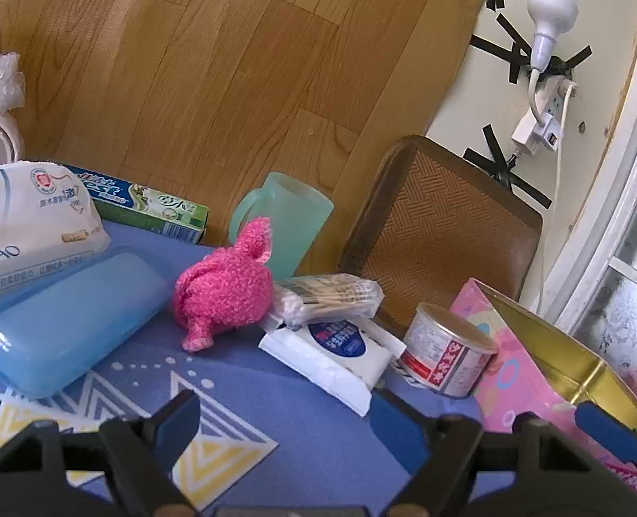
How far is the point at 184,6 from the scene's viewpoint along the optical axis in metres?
0.376

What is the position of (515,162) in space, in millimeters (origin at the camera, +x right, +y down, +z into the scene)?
(324, -165, 580)

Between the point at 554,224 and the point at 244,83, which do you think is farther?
the point at 554,224

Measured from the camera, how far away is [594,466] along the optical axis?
62 millimetres

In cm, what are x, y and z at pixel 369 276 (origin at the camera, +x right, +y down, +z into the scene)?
(7.0, 2.4, 53.8)

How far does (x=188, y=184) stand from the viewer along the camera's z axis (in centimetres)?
45.7

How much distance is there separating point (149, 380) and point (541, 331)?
0.545 meters

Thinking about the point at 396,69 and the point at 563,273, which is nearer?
the point at 396,69

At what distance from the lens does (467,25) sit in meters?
0.468

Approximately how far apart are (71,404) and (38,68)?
1.396ft

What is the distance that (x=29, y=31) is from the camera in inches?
12.60

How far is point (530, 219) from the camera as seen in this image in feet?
1.978

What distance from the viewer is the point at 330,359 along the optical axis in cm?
23.4

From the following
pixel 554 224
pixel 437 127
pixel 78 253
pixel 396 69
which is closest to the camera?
pixel 78 253

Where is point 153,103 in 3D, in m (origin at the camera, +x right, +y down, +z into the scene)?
(-0.188, -0.189, 0.412)

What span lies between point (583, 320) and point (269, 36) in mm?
736

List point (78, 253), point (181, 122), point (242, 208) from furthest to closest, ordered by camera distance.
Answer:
point (181, 122)
point (242, 208)
point (78, 253)

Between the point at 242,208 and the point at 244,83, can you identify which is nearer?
the point at 242,208

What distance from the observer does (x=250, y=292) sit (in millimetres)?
233

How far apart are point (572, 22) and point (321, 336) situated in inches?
21.81

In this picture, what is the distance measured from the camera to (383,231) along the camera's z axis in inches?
20.60

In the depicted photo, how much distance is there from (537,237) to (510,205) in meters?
0.093

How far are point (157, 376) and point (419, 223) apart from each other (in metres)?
0.426
